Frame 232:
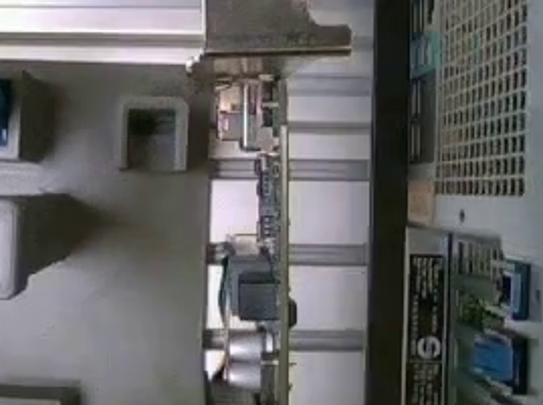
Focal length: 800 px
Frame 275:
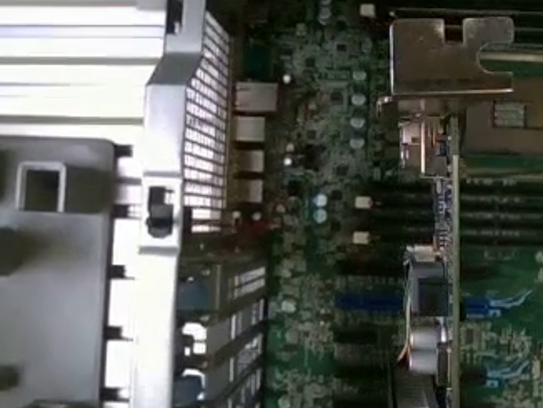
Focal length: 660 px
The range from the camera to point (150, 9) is 283 mm.
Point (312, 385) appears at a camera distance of 399 mm.
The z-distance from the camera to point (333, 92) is 401 mm.
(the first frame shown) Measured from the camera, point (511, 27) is 243 mm away.
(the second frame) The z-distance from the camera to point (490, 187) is 382 mm.
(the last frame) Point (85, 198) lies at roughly 432 mm from the camera.
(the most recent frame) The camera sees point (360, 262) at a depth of 395 mm.
